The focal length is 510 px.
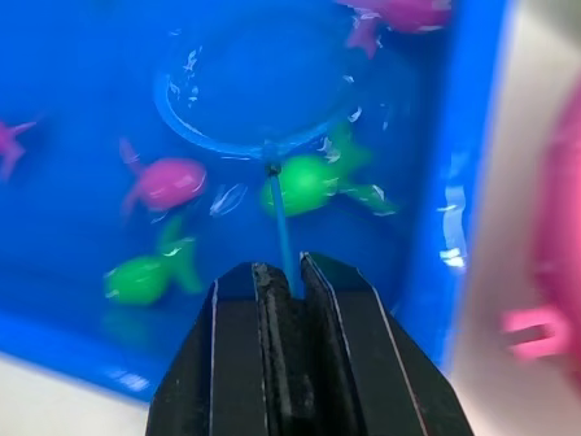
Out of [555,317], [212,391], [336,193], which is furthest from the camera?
[336,193]

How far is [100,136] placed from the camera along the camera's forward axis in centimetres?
19.1

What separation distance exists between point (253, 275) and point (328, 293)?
0.01 metres

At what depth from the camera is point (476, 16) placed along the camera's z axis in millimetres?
119

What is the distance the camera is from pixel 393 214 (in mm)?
159

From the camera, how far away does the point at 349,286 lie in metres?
0.08

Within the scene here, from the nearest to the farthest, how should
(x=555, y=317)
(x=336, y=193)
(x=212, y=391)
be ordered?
(x=212, y=391) → (x=555, y=317) → (x=336, y=193)

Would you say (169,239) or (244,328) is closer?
(244,328)

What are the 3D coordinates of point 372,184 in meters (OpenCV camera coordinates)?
(0.026, -0.010, 0.163)

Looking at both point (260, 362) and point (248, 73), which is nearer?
point (260, 362)

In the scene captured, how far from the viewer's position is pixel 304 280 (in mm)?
87

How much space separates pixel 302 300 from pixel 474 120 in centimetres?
5.9

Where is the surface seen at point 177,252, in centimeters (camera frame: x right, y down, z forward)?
(-3.9, 1.2, 17.3)

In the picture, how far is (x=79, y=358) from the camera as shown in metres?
0.12

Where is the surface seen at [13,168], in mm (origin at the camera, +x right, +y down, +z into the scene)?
(-114, -21, 199)

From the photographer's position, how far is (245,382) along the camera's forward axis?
6.0cm

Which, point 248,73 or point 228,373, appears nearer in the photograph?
point 228,373

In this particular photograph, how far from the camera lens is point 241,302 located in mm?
73

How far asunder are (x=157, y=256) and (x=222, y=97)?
0.06 m

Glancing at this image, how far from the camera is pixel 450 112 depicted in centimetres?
11.4

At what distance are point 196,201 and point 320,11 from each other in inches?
3.13

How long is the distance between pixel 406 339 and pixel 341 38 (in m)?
0.13

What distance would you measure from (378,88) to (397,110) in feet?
0.03
